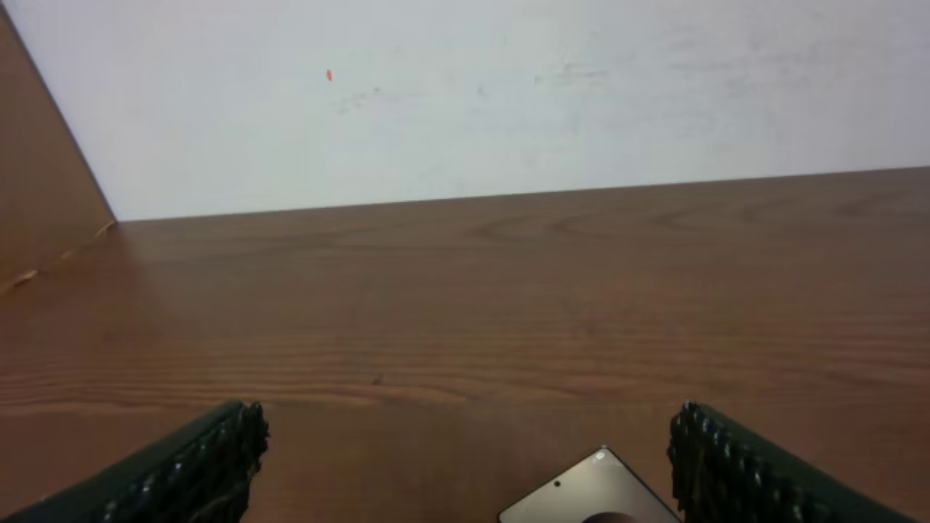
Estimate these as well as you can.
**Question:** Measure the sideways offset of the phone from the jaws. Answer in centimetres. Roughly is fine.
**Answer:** right 7 cm

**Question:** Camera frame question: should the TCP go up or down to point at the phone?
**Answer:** down

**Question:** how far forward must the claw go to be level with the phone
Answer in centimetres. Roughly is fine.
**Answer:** 10 cm

